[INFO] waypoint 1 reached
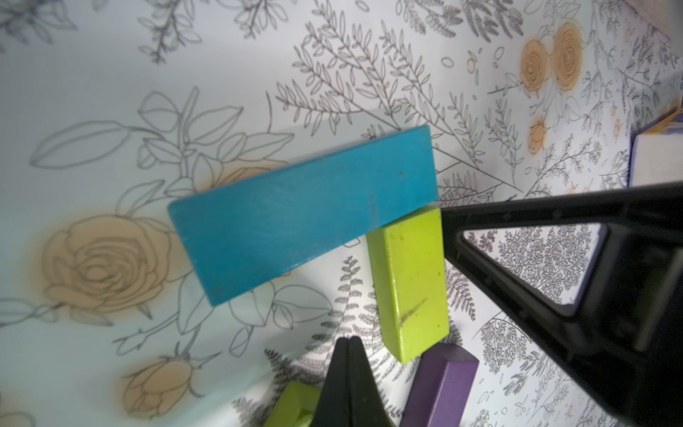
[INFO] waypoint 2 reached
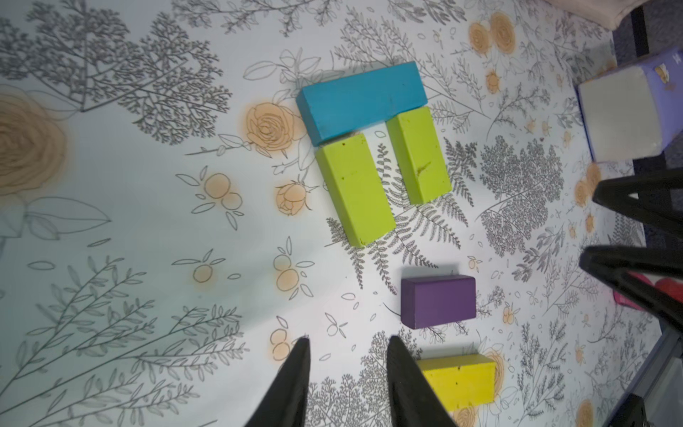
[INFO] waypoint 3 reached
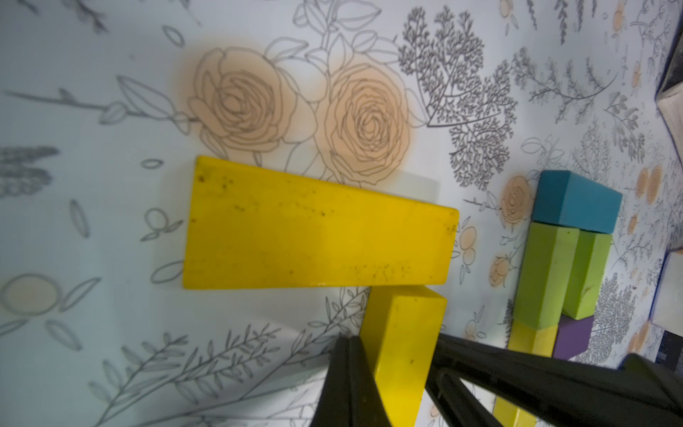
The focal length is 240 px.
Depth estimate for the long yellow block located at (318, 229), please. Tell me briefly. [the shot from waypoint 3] Roughly 6.9 cm.
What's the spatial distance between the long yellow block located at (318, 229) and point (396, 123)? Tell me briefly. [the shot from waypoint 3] 5.1 cm
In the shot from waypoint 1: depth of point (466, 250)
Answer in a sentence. That's 10.5 cm.
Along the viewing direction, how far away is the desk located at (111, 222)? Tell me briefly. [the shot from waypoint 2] 10.6 cm from the camera.
